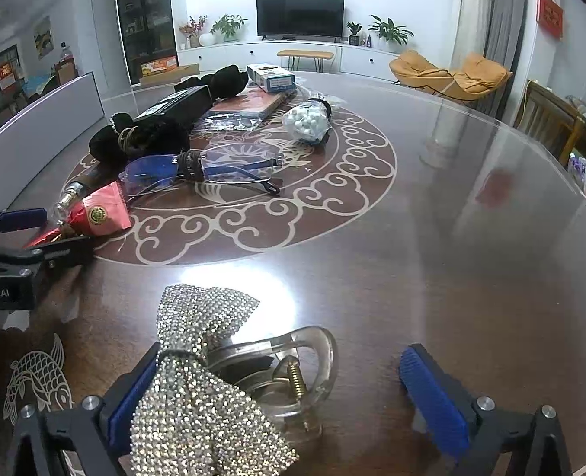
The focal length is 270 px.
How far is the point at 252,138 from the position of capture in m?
0.247

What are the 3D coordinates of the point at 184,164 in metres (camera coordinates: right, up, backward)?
(-0.077, 0.054, -0.175)

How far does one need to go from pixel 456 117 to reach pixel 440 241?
35.1 centimetres

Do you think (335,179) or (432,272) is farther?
(335,179)

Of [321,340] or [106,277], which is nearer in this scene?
[321,340]

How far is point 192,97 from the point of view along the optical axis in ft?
0.840

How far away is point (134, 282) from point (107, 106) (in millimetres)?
548

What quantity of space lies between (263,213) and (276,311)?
0.230 ft

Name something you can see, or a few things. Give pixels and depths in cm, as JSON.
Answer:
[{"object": "rhinestone bow hair clip", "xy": [212, 396], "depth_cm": 6.5}]

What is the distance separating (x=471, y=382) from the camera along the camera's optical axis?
0.313 feet

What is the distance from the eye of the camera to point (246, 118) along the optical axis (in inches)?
10.39

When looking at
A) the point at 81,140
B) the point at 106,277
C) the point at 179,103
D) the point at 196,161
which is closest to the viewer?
the point at 106,277

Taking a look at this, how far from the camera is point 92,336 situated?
0.107m

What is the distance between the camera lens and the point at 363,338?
0.115m

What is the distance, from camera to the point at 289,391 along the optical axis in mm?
96

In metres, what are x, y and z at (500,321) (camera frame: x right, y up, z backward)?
(0.125, -0.045, -0.118)

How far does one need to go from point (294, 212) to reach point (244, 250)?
44 millimetres

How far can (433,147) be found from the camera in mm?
260
